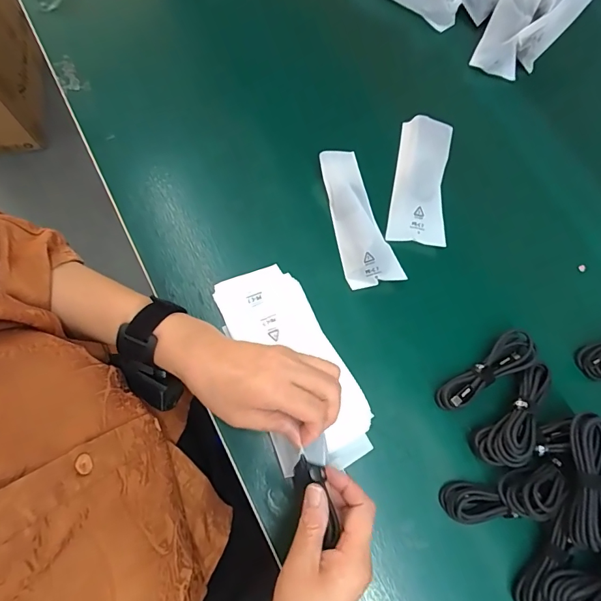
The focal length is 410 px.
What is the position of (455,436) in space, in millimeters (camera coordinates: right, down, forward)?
(154, 134, 409)

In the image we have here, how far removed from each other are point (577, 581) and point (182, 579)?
0.328 m

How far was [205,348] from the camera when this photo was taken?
13.21 inches

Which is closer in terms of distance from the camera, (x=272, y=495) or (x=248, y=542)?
(x=272, y=495)

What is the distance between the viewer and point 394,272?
0.431 metres

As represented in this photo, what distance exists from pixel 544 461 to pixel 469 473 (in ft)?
0.226

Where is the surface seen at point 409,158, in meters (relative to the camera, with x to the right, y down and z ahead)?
(0.127, -0.165, 0.480)

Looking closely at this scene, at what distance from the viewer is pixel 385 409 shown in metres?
0.419

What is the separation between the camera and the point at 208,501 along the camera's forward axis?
0.406 meters

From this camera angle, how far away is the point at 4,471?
0.210 meters

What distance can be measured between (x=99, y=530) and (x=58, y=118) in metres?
1.476

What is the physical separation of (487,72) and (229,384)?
51.7 centimetres

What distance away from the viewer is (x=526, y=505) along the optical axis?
366 millimetres

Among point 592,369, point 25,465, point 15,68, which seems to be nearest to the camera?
point 25,465

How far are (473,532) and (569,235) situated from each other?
1.221 ft

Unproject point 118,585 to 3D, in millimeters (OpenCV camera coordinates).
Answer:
(-104, 164, 237)

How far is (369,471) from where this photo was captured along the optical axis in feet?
1.287

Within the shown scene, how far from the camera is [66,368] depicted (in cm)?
27.6

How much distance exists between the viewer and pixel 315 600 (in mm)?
289

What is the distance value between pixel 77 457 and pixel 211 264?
24.2 centimetres

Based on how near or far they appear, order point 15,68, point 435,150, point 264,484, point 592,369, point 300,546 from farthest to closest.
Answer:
point 15,68, point 435,150, point 592,369, point 264,484, point 300,546

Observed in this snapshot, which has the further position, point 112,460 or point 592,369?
point 592,369
